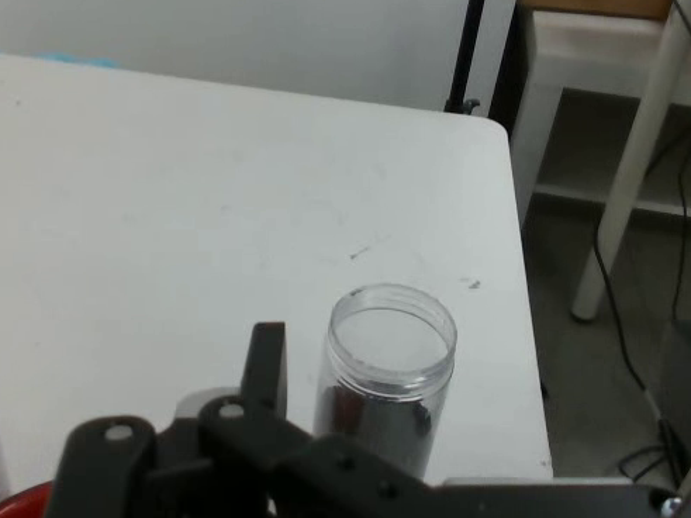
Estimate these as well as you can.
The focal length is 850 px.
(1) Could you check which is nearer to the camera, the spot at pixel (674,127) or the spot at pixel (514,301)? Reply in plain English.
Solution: I'd say the spot at pixel (514,301).
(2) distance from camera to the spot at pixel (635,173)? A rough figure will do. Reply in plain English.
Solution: 1.3 m from the camera.
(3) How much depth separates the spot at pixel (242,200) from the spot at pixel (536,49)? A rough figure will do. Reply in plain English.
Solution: It's 0.5 m deeper.
